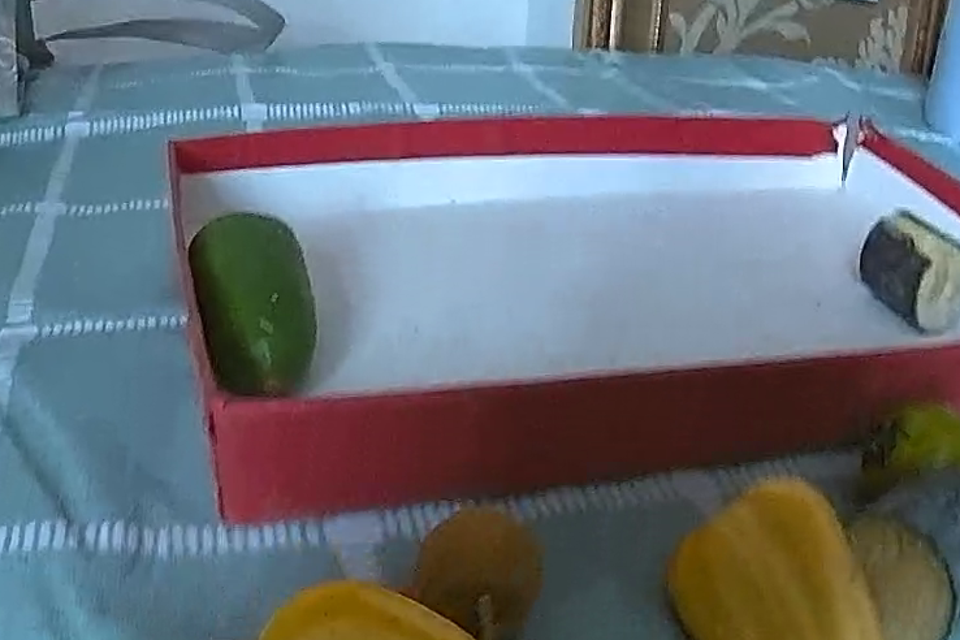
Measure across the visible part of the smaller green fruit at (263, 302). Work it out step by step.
True span ≈ 3.1 cm
Edge pixels: (200, 315), (313, 293)
Span in the image = sqrt((313 - 200)^2 + (315 - 293)^2) = 115 px
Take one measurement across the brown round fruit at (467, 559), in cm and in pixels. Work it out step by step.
True span ≈ 2.5 cm
Edge pixels: (428, 531), (532, 606)
Span in the image = sqrt((532 - 428)^2 + (606 - 531)^2) = 128 px
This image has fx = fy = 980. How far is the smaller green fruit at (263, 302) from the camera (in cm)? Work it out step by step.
Distance from the camera = focal length * true span / span in the image = 980 * 3.1 / 115 = 26.4 cm
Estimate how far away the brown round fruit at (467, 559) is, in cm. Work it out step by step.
Distance from the camera = focal length * true span / span in the image = 980 * 2.5 / 128 = 19.1 cm
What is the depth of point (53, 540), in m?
0.214
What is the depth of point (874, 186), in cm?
40.2
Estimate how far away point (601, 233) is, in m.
0.360
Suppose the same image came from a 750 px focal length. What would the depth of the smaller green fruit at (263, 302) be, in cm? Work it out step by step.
Distance from the camera = focal length * true span / span in the image = 750 * 3.1 / 115 = 20.2 cm
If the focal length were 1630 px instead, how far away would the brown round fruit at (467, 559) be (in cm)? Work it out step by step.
Distance from the camera = focal length * true span / span in the image = 1630 * 2.5 / 128 = 31.8 cm
